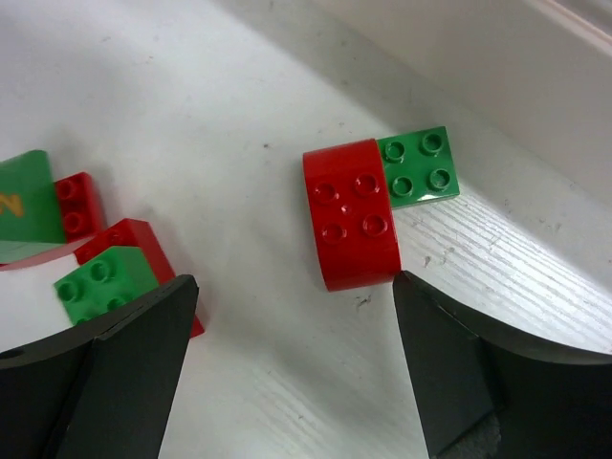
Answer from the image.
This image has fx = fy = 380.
Suppose a grasp at the current spot misses the green brick @ 118,276. Seen from the camera, which side of the green brick @ 118,276 did the empty grasp land on, right or left? right
To swap the red lego @ 356,239 and the long green lego @ 31,217, which way should someone at the camera slide the long green lego @ 31,217, right or left? right
Would the left-right distance between the long green lego @ 31,217 and the red lego @ 356,239 start shrinking if the long green lego @ 31,217 rolled toward the right of the picture? yes
